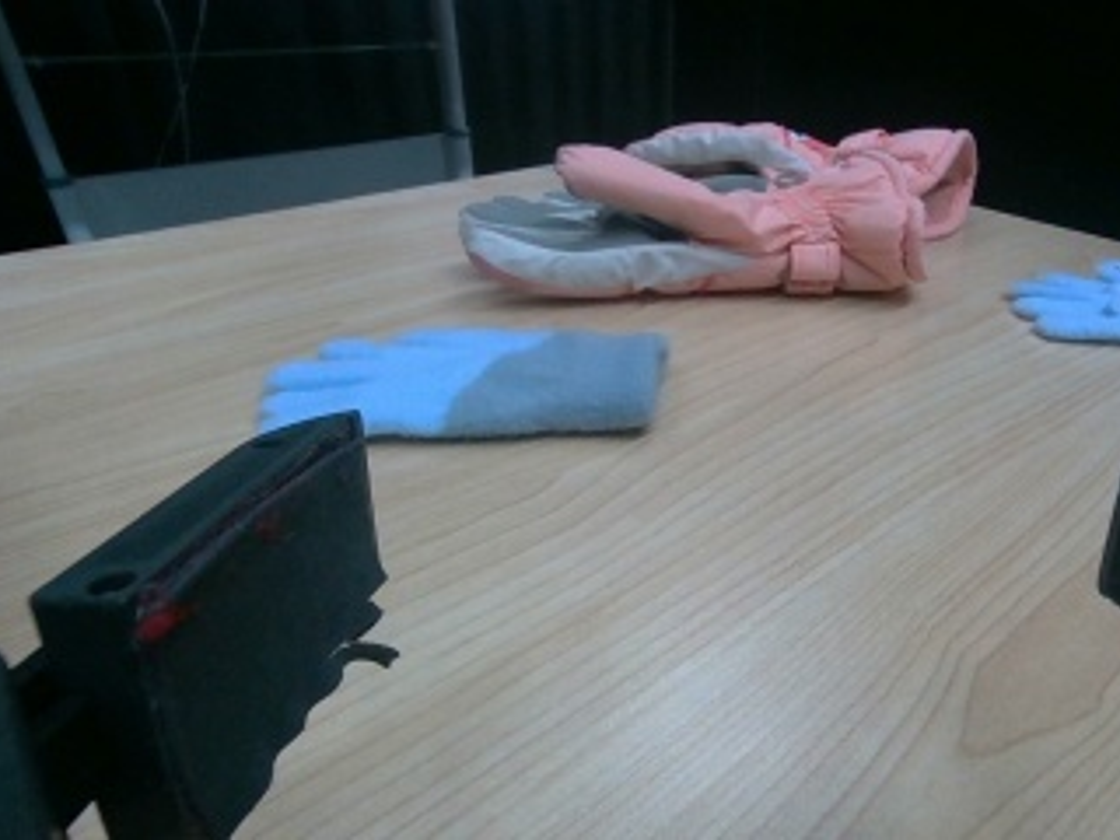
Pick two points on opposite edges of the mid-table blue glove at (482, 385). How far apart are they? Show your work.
Real size ≈ 13.6 cm
Edge pixels: (267, 385), (659, 385)
Size in pixels = 659 - 267 = 392 px
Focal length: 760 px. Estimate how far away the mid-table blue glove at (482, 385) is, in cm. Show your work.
Distance = focal length × real size / size in pixels = 760 × 13.6 / 392 = 26.4 cm
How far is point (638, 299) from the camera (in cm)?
34.3
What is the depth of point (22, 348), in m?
0.293
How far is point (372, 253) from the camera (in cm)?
39.7
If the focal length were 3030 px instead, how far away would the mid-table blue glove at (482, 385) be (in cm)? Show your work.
Distance = focal length × real size / size in pixels = 3030 × 13.6 / 392 = 105.1 cm
